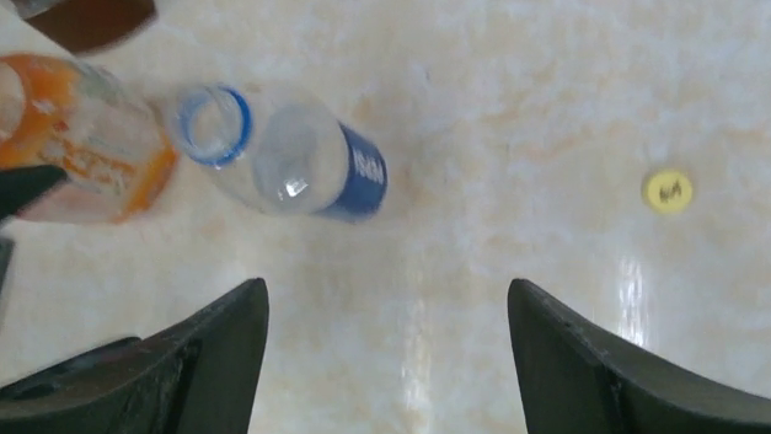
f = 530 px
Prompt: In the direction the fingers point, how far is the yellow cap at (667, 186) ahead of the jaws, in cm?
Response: Around 16 centimetres

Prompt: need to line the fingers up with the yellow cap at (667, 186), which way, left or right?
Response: Right

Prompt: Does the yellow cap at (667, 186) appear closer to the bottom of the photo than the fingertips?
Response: No

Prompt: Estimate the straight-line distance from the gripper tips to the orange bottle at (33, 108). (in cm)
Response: Around 29 centimetres

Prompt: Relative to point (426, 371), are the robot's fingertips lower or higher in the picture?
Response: Higher

